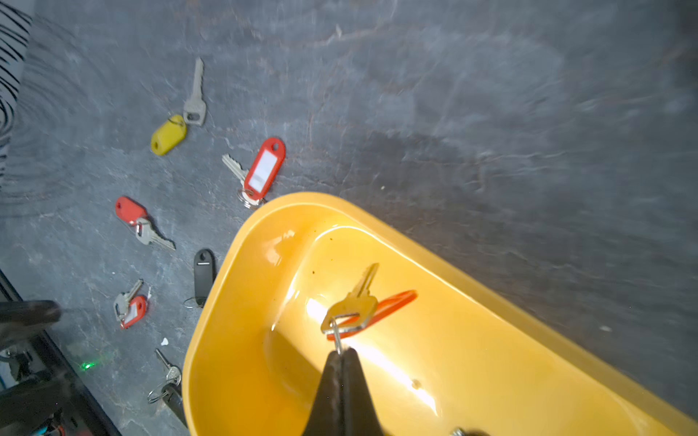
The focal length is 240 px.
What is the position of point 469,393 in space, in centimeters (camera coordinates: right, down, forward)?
(7.7, 10.0, 14.7)

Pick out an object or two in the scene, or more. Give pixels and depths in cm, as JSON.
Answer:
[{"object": "red plastic tag", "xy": [396, 302], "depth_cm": 16.0}]

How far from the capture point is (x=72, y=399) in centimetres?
28.8

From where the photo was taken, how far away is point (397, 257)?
0.521ft

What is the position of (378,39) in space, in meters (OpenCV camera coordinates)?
(0.024, -0.109, 0.161)

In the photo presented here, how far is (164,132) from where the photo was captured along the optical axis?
229 mm

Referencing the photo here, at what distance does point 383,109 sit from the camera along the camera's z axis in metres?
0.162

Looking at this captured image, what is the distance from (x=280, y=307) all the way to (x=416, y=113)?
0.162m

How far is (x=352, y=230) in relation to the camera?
0.169 m

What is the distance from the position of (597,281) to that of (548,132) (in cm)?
7.8

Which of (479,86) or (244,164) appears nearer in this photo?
(479,86)

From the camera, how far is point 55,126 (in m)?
0.296

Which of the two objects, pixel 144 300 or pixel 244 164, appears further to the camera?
pixel 144 300

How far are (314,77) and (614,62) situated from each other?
0.552 feet

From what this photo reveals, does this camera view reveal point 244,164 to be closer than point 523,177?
No

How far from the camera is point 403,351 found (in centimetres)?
16.0

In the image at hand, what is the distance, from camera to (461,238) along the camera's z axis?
14.9 cm

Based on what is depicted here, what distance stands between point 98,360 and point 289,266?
292 mm
